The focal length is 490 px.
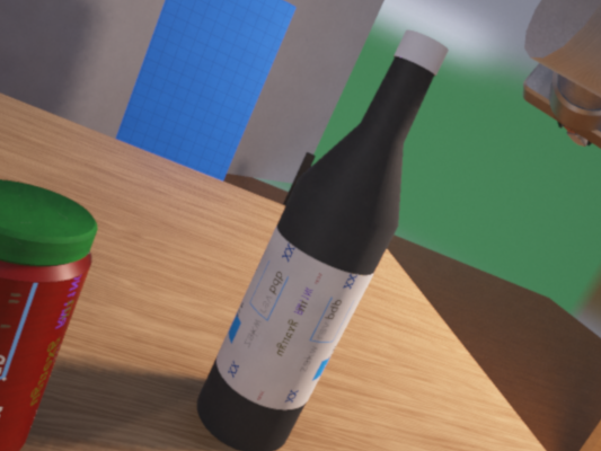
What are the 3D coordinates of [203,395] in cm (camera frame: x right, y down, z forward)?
(-7.1, 12.4, 36.7)

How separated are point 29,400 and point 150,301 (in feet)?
0.74

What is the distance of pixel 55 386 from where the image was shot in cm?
33.5

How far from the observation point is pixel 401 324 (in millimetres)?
709

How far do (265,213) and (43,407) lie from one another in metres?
0.64

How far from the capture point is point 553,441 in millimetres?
2330

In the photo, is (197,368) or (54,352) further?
(197,368)

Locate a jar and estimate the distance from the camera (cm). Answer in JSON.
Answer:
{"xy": [12, 309], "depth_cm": 22.1}

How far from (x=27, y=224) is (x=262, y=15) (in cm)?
143.7

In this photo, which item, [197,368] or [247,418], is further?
[197,368]

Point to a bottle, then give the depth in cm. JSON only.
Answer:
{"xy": [317, 265], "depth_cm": 31.2}

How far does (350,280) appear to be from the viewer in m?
0.32

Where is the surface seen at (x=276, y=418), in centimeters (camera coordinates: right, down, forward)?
(-1.6, 13.4, 34.6)

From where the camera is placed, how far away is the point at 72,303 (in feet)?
0.82

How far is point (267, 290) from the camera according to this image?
0.33 meters

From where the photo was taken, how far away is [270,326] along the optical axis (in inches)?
12.89

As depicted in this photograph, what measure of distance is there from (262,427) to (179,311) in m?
0.17

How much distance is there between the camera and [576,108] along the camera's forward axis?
1.326 feet
